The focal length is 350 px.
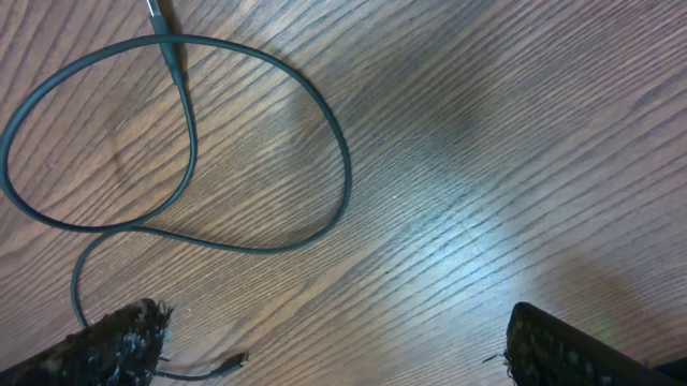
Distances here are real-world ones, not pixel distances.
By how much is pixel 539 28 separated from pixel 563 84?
33mm

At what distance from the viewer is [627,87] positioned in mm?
182

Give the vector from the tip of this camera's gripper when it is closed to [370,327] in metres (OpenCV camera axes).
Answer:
(0.024, 0.072, 0.178)

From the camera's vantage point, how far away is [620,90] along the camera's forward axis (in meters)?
0.183

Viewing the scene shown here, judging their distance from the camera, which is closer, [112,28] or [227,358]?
[112,28]

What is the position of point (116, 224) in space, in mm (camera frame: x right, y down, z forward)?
(-167, 25, 258)

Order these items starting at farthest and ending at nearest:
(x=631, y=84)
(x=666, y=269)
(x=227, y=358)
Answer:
(x=227, y=358), (x=666, y=269), (x=631, y=84)

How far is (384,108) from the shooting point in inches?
7.91

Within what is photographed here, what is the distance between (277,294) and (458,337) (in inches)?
5.66

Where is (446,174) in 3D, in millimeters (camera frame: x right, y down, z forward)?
(65, -11, 213)

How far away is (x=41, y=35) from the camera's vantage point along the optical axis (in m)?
0.206

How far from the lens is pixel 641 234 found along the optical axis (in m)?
0.215

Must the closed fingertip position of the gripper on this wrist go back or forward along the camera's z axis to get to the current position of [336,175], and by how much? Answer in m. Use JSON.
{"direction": "forward", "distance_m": 0.127}

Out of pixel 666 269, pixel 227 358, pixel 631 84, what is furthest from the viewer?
pixel 227 358

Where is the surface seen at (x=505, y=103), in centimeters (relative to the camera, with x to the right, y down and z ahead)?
(9.1, -4.9, 19.2)

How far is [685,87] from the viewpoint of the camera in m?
0.179

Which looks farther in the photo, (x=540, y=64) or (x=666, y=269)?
(x=666, y=269)

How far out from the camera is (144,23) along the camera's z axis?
0.196m

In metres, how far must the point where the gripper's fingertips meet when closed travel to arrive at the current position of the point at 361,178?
0.134

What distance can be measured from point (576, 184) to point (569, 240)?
0.039 meters

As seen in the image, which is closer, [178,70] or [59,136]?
[178,70]

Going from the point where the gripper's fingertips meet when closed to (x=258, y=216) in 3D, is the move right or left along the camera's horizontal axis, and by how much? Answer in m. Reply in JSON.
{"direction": "left", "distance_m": 0.057}

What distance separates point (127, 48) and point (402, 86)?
0.531ft

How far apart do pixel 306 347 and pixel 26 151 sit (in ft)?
0.831

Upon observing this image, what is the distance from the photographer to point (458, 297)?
251 millimetres

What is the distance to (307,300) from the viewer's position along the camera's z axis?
0.880 ft

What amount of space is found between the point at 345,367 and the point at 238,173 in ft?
0.618
